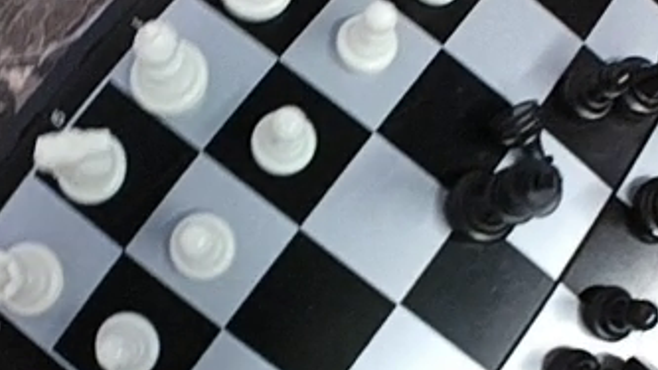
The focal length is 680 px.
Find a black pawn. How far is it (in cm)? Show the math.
Pixel: (611, 313)
Opposite edges: (620, 289), (620, 339)
Size in the image = 339 - 289 = 50 px
Real size ≈ 1.3 cm
Depth = focal length × real size / size in the image = 680 × 1.3 / 50 = 17.7 cm
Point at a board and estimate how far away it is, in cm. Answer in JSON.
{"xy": [360, 333], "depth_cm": 17.1}
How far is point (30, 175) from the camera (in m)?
0.16
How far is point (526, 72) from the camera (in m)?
0.18
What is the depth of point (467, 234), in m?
0.17
